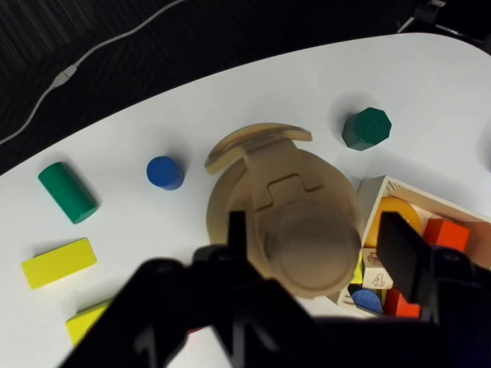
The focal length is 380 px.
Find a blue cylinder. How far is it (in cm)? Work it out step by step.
Location: (165, 173)
Endpoints: (165, 156), (165, 189)
Size in the image = 189 - 156 = 33 px
Real size: about 3.1 cm
Depth = focal length * real size / size in the image = 380 * 3.1 / 33 = 35.7 cm
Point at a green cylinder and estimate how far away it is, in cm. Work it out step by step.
Location: (68, 193)
Endpoints: (49, 165), (88, 216)
Size in the image = sqrt((88 - 49)^2 + (216 - 165)^2) = 64 px
Real size: about 6.5 cm
Depth = focal length * real size / size in the image = 380 * 6.5 / 64 = 38.6 cm
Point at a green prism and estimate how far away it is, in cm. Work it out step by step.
Location: (369, 128)
Endpoints: (343, 139), (389, 118)
Size in the image = sqrt((389 - 343)^2 + (139 - 118)^2) = 51 px
Real size: about 5.1 cm
Depth = focal length * real size / size in the image = 380 * 5.1 / 51 = 38.0 cm
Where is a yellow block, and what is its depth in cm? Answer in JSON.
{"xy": [59, 261], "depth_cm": 40.0}
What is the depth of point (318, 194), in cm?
17.6
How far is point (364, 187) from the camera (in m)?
0.412
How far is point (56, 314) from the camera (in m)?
0.407
